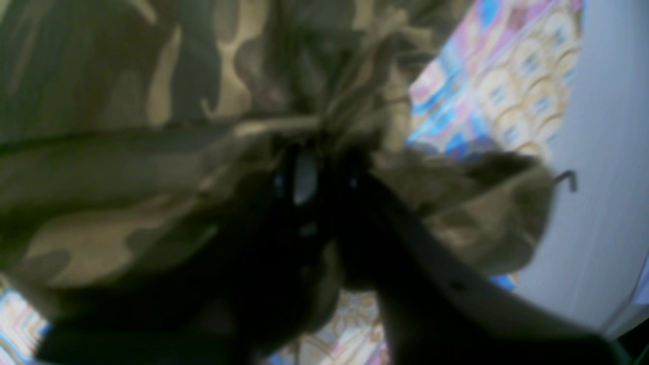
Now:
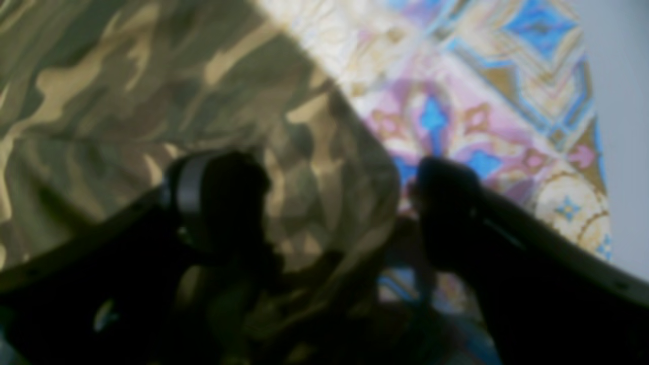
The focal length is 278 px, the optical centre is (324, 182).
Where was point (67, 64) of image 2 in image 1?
out of view
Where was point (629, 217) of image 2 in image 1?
[579, 71]
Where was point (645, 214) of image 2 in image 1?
[587, 73]
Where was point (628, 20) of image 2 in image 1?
out of view
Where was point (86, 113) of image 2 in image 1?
out of view
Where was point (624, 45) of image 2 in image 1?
out of view
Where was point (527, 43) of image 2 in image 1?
out of view
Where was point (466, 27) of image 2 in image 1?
out of view
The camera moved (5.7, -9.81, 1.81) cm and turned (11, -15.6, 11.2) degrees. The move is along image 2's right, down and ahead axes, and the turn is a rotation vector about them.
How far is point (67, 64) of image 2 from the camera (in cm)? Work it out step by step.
In image 1: out of view, so can't triangulate
Depth ≈ 10.2 cm
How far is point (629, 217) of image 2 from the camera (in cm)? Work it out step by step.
In image 1: (579, 71)
Lens distortion: too large to triangulate
Depth ≈ 13.2 cm
